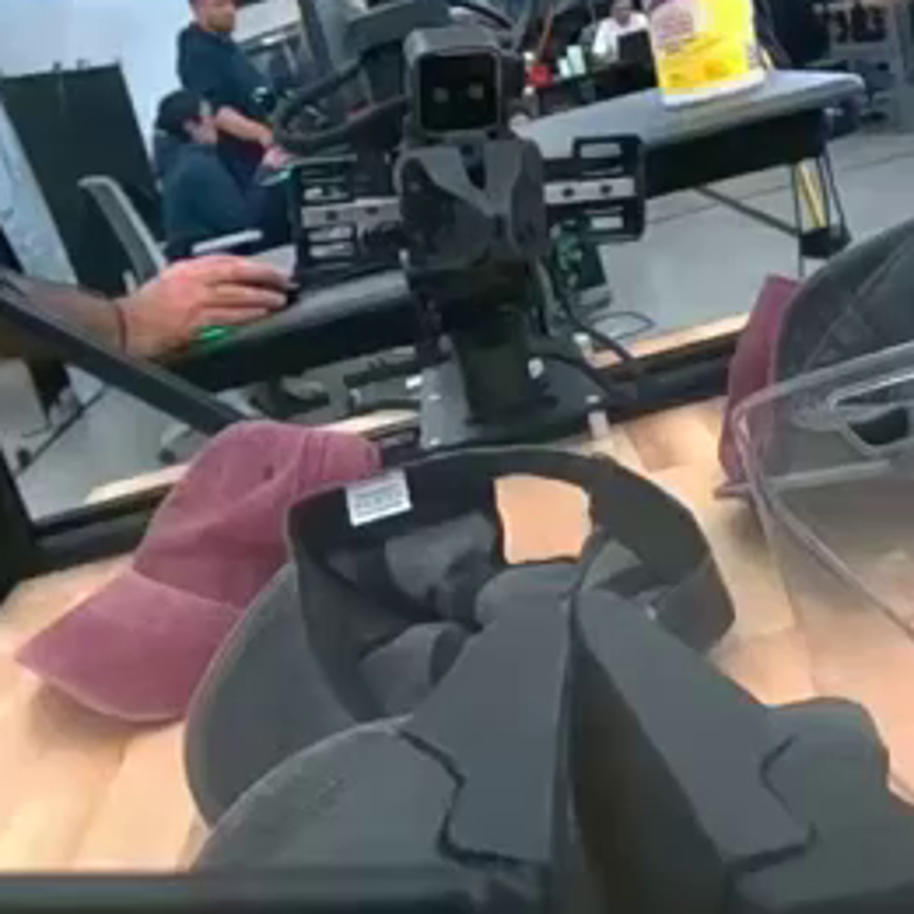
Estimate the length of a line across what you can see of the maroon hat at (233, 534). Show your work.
True span ≈ 17.7 cm
Edges: (81, 703), (328, 430)
Span in the image = sqrt((328 - 81)^2 + (703 - 430)^2) = 368 px
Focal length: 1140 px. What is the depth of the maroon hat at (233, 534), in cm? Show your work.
Depth = focal length * true span / span in the image = 1140 * 17.7 / 368 = 54.8 cm
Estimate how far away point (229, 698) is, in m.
0.45
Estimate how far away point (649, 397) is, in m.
0.77
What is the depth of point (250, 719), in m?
0.44
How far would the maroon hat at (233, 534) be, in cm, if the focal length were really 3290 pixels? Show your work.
Depth = focal length * true span / span in the image = 3290 * 17.7 / 368 = 158.2 cm
